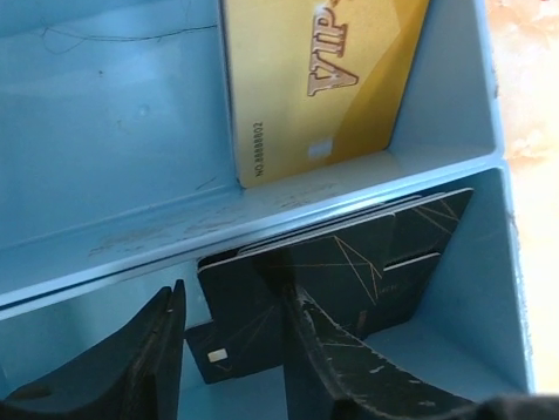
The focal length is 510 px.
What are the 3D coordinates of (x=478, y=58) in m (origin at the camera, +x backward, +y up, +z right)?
(-0.129, 0.037, 0.048)

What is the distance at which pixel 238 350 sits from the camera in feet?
0.56

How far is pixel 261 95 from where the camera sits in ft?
0.47

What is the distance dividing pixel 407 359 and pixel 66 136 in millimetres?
141

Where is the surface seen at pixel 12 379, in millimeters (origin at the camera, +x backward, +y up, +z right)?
(-180, -64, -102)

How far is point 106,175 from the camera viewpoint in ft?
0.58

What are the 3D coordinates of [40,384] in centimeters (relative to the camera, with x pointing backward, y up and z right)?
(-7.2, -2.6, -3.6)

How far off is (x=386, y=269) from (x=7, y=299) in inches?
4.17

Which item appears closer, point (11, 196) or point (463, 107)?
point (463, 107)

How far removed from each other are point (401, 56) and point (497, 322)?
0.270ft

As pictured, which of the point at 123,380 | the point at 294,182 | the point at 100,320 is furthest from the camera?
the point at 100,320

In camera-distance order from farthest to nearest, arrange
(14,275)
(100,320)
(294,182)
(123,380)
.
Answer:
(100,320)
(294,182)
(14,275)
(123,380)

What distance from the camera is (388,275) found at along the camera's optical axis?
0.16 metres

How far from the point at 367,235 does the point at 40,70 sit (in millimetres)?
120

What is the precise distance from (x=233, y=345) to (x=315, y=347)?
2.97 inches

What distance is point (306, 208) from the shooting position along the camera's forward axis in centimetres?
12.4

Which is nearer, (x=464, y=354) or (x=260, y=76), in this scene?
(x=260, y=76)

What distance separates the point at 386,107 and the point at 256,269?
2.77 inches

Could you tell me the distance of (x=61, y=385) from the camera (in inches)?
2.82

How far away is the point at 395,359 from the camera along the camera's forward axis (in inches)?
7.02

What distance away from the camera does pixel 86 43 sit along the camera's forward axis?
0.550 feet

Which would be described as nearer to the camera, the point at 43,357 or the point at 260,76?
the point at 260,76

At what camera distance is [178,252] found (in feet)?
0.39
